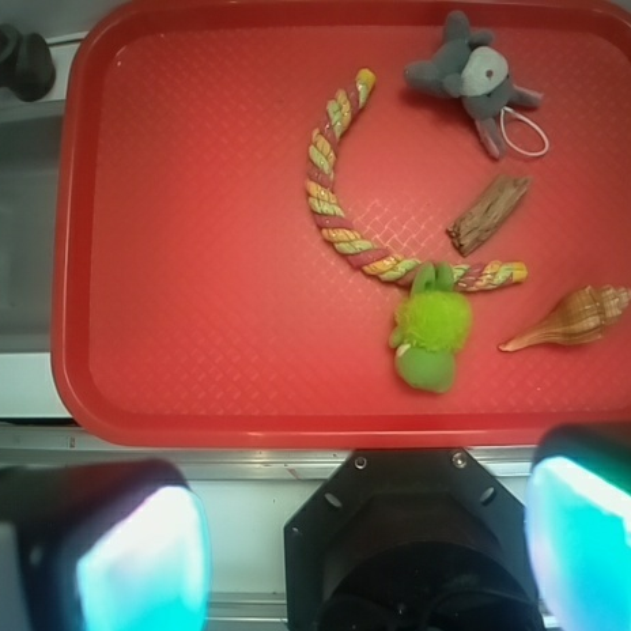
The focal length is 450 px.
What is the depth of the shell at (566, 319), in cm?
27.4
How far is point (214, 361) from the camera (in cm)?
28.4
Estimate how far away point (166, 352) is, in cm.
28.4
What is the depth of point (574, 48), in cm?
30.7
